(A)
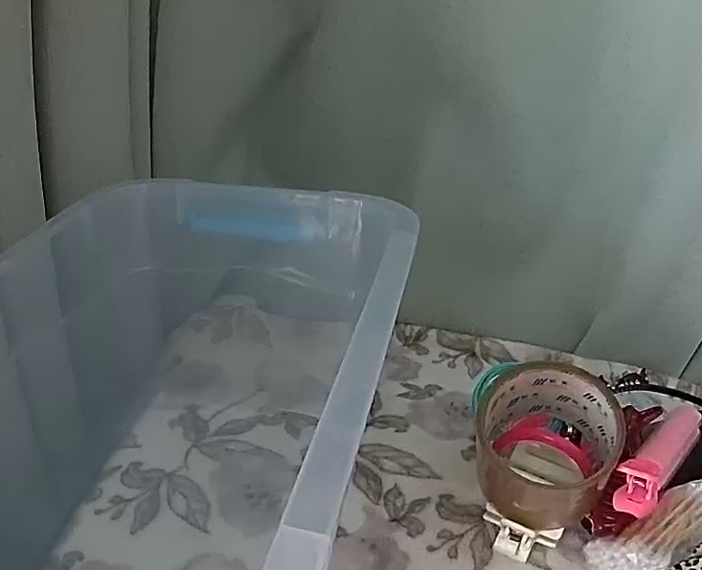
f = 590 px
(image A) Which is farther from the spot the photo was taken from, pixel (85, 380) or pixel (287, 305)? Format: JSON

{"answer": "pixel (287, 305)"}

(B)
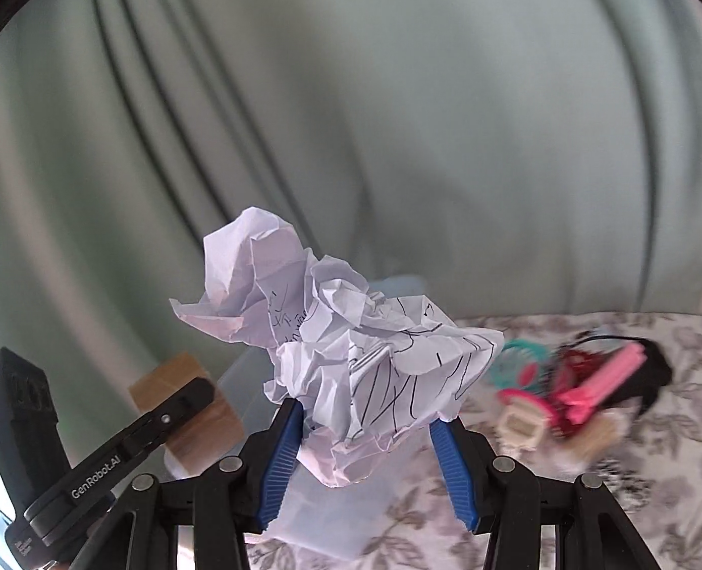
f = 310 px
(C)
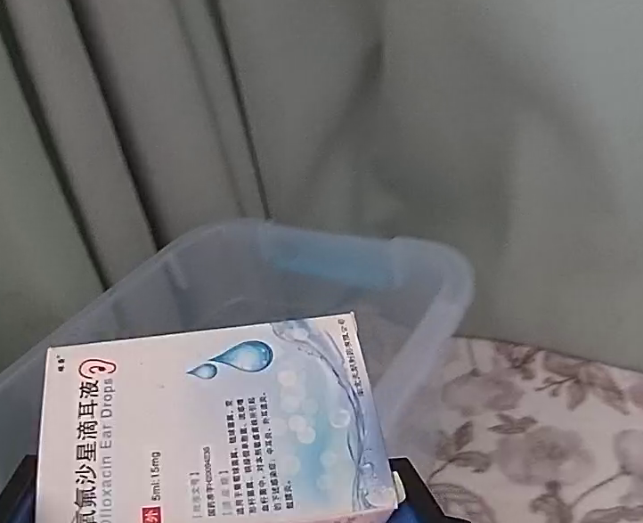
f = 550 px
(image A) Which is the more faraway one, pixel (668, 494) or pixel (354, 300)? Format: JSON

{"answer": "pixel (354, 300)"}

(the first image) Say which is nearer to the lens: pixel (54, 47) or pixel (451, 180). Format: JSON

{"answer": "pixel (54, 47)"}

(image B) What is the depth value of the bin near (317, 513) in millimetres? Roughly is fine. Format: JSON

{"answer_mm": 185}

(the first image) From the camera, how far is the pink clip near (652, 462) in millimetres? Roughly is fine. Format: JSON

{"answer_mm": 312}

